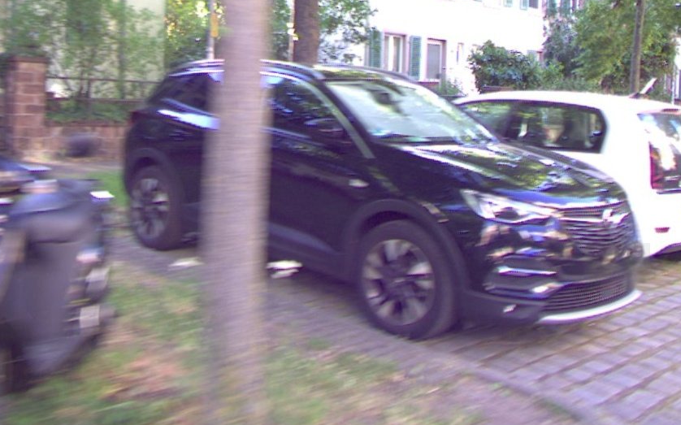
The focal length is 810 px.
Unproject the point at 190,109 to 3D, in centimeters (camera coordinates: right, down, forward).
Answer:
(-125, -82, 661)

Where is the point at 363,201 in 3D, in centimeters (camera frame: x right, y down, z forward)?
(14, -7, 523)

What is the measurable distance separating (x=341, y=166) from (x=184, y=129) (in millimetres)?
1642

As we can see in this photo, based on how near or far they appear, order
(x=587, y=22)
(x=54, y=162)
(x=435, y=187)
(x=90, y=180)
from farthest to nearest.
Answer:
(x=587, y=22), (x=435, y=187), (x=90, y=180), (x=54, y=162)

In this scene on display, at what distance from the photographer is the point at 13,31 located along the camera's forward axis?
473 inches

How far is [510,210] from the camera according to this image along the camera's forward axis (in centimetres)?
471

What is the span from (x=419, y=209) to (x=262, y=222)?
4.91ft

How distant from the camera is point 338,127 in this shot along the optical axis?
17.4 feet

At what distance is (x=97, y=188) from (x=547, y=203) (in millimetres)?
2510

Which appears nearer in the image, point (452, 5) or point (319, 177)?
point (319, 177)

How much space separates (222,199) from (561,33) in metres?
26.1

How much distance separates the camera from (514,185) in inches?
187

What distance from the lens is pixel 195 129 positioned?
6.38 metres

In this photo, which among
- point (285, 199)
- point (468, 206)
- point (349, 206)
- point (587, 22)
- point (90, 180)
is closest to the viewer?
point (90, 180)

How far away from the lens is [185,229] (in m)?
6.69

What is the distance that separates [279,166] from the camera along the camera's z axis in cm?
564

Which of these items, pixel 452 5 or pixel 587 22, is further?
pixel 452 5

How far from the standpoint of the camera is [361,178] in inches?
203

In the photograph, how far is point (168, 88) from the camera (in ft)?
22.2

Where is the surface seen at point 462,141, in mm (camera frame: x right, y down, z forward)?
(775, -447, 5331)

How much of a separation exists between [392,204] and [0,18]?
9846 mm

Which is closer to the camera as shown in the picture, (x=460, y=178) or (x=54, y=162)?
(x=54, y=162)

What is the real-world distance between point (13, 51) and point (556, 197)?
9.79 m
